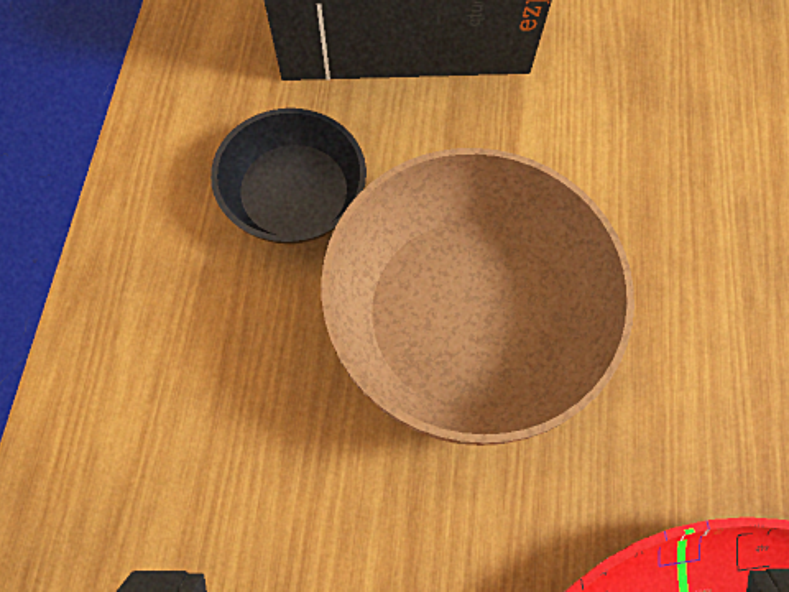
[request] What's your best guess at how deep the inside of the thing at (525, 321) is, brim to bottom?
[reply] 27 mm
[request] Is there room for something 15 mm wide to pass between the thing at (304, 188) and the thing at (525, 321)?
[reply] no
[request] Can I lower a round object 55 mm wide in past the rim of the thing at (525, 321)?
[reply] yes
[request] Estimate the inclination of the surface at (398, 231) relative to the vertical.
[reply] 44 degrees
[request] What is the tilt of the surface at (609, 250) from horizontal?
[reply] 83 degrees
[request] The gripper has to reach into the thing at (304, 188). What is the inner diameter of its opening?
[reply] 49 mm
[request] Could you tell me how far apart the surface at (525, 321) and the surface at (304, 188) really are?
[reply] 95 mm
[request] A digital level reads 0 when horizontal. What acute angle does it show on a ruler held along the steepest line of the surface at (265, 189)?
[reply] 0 degrees
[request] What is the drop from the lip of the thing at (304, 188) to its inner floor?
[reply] 12 mm
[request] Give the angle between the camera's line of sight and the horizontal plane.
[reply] 70 degrees
